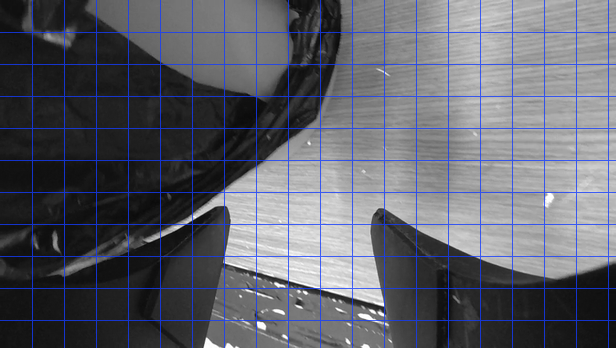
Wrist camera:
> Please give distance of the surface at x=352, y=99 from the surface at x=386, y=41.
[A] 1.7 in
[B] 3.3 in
A
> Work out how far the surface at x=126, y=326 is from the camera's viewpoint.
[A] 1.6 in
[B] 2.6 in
B
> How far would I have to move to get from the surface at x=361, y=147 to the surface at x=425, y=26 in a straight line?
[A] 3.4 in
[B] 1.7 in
A
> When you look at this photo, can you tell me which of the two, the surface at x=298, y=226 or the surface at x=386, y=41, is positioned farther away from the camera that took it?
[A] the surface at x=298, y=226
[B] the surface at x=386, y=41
A
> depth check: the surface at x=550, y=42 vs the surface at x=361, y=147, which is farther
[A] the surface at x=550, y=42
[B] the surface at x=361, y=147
B
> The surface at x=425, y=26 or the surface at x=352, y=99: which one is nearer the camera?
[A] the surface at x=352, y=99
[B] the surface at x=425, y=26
B
